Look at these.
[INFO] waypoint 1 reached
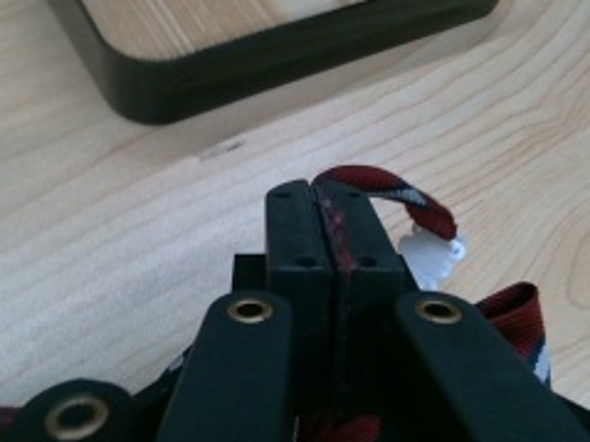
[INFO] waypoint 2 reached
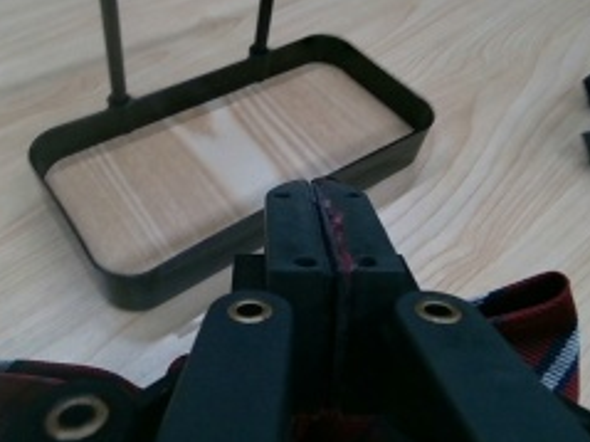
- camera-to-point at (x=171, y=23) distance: 369 millimetres
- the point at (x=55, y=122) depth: 295 millimetres
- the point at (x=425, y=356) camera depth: 65 millimetres
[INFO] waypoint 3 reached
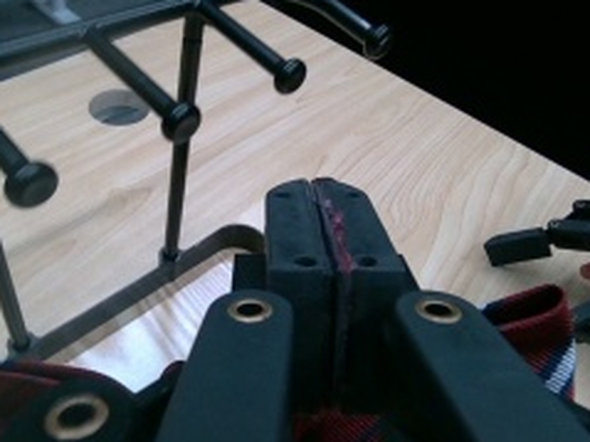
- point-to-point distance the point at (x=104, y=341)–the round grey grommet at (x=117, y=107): 220 millimetres
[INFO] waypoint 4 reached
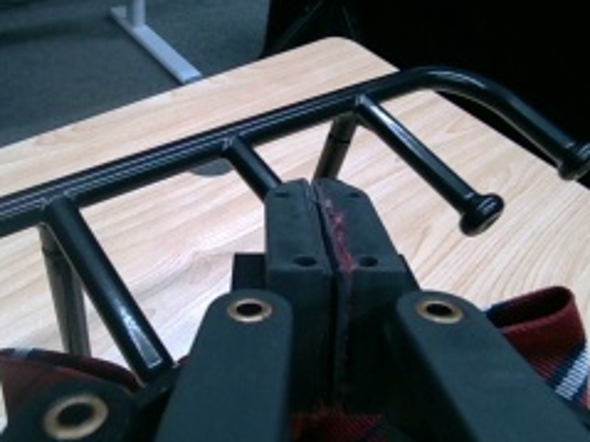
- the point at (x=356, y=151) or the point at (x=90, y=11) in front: the point at (x=356, y=151)
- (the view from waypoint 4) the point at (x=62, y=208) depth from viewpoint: 105 millimetres
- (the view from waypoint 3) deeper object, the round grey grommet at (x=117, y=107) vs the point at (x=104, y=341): the round grey grommet at (x=117, y=107)
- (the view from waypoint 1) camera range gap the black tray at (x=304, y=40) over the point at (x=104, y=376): 50 millimetres
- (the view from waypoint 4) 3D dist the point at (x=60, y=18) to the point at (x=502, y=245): 1736 millimetres
